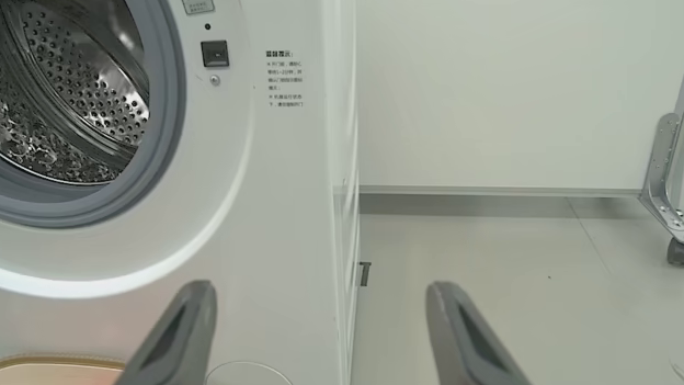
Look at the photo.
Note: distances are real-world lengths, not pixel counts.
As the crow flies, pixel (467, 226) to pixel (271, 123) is 75.1 cm.
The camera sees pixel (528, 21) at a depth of 95.2 cm.
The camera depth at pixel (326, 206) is 47.1 cm.
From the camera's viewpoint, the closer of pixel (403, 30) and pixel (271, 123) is pixel (271, 123).
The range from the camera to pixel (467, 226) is 111.3 cm.
